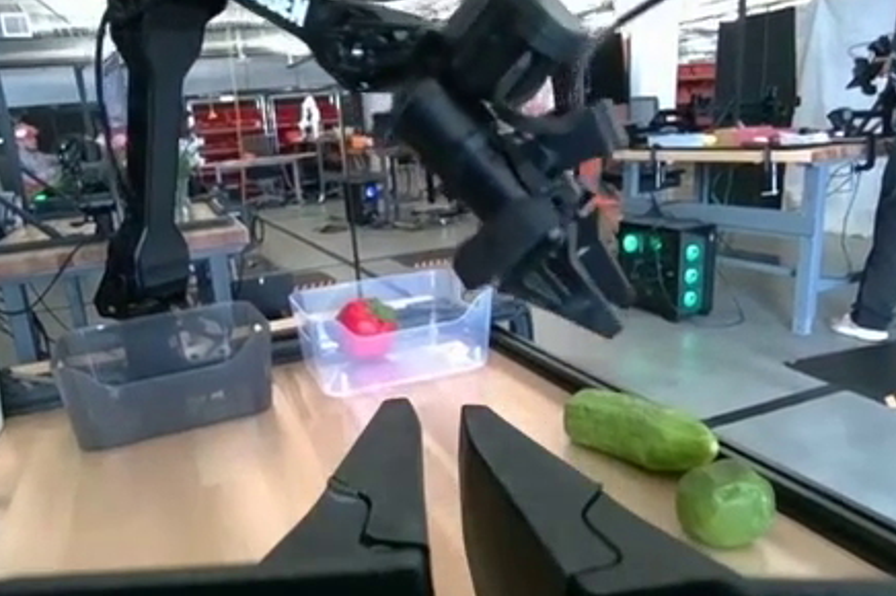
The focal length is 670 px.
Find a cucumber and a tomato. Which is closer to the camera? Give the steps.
Cucumber: at (625, 426), depth ≈ 47.9 cm
Tomato: at (366, 317), depth ≈ 71.4 cm
Compare the depths: 47.9 < 71.4
Closer to the camera: cucumber
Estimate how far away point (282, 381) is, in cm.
71.1
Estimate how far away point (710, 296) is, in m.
3.644
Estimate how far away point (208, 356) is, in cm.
67.0
